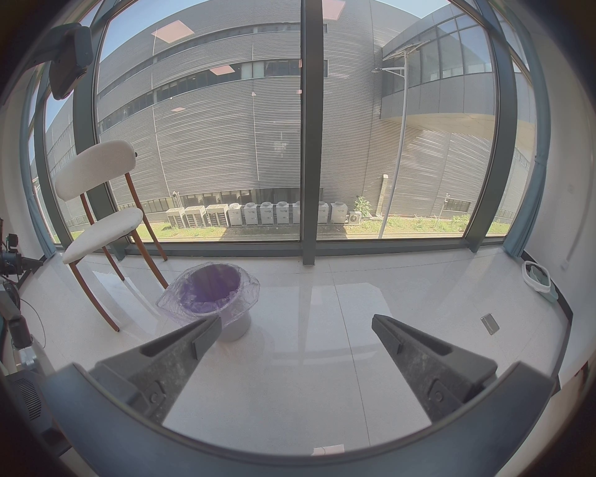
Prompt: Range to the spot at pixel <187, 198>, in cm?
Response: around 84.6 centimetres

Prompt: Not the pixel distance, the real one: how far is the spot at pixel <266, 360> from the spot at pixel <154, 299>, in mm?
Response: around 667 millimetres

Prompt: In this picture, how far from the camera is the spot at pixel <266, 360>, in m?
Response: around 0.479 metres

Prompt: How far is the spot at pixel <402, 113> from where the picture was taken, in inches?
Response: around 24.6 inches

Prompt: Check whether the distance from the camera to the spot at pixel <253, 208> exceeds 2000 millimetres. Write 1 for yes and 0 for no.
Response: 0

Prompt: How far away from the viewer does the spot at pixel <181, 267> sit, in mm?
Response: around 853 millimetres

